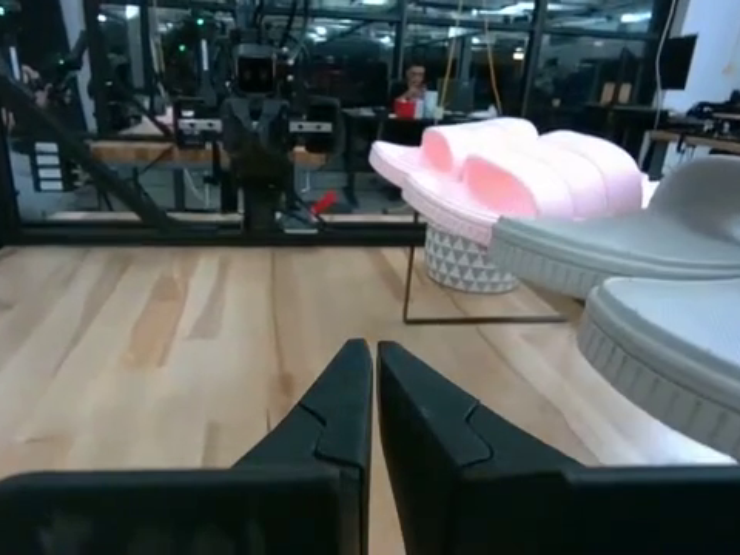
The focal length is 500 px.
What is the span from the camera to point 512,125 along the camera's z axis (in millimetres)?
404

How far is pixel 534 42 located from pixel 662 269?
4.819 metres

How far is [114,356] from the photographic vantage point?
1.443 feet

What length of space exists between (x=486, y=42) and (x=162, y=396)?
4.671 m

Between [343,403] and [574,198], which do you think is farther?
[574,198]

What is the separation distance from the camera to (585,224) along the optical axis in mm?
266

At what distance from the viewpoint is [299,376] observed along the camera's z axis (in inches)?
17.17

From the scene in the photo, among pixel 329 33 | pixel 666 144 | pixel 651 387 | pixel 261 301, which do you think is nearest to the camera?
pixel 651 387

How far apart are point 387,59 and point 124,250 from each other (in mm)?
4109

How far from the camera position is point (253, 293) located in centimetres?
58.7

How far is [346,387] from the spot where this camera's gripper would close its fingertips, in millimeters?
28

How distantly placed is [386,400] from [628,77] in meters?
4.744

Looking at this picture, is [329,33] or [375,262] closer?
[375,262]

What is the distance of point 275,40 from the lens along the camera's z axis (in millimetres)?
596

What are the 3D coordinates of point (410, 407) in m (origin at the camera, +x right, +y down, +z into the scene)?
(0.006, 0.020, 0.078)

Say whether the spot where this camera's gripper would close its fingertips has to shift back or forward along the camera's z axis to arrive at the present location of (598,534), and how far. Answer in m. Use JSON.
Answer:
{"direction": "back", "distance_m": 0.071}

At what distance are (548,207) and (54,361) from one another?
417mm

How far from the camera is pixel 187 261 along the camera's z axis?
666 mm

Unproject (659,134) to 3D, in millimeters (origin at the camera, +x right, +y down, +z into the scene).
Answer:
(2012, -997, 3625)

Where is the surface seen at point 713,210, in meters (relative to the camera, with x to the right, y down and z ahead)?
(0.202, -0.040, 0.309)

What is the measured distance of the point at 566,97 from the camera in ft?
14.771

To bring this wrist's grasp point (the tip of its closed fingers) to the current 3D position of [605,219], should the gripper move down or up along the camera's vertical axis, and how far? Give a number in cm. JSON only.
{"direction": "up", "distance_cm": 5.1}

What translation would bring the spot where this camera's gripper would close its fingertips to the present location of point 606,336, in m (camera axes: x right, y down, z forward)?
(0.069, 0.001, 0.050)

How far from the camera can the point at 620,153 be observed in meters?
0.320

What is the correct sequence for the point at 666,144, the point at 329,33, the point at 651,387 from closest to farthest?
1. the point at 651,387
2. the point at 666,144
3. the point at 329,33

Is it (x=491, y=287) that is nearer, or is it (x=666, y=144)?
(x=491, y=287)

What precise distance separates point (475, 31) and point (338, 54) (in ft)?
3.924
